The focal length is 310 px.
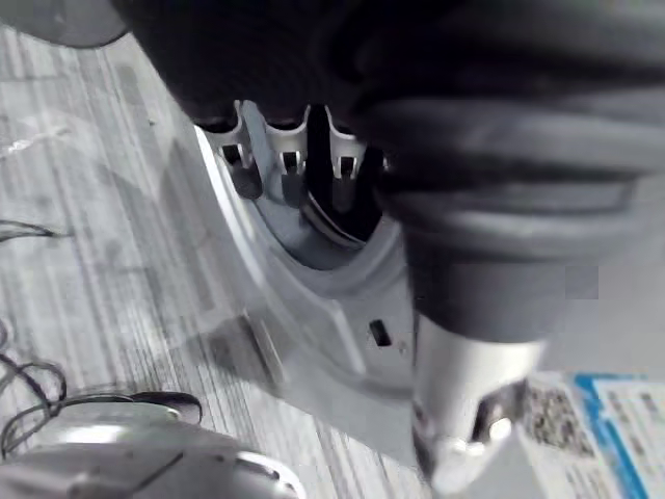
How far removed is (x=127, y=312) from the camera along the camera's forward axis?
533mm

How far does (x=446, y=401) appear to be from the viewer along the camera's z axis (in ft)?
0.24

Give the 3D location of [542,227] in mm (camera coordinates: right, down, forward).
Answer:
(34, -5, 53)

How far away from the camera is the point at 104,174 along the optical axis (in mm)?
577

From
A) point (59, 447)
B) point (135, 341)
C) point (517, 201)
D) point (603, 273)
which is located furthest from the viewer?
point (135, 341)

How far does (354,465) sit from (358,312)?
19.38 inches

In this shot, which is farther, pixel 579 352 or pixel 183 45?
pixel 579 352

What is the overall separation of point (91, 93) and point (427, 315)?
2.640 feet

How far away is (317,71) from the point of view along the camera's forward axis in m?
0.06

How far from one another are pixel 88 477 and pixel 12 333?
1.487 feet

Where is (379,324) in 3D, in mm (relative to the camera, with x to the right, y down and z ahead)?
(28, 47, 223)

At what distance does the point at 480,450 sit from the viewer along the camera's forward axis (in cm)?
7.8

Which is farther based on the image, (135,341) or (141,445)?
(135,341)

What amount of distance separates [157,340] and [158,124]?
0.43 meters

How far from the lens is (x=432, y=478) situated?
85 millimetres

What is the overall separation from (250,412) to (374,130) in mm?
600

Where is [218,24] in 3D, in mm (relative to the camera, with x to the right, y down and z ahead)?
(-24, -46, 62)

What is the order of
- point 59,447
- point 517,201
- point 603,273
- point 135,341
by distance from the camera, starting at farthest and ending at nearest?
point 135,341
point 59,447
point 603,273
point 517,201

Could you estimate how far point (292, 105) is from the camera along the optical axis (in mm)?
81

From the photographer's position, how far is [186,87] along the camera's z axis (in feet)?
0.28

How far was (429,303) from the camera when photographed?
6.8 cm

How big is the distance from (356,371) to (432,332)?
20.9cm

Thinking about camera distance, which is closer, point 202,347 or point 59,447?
point 59,447
